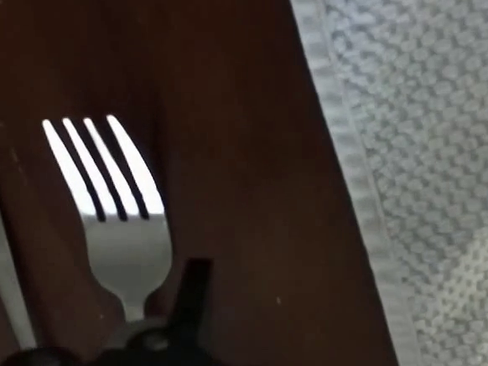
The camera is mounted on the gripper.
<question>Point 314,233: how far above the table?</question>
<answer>roughly 0 mm</answer>
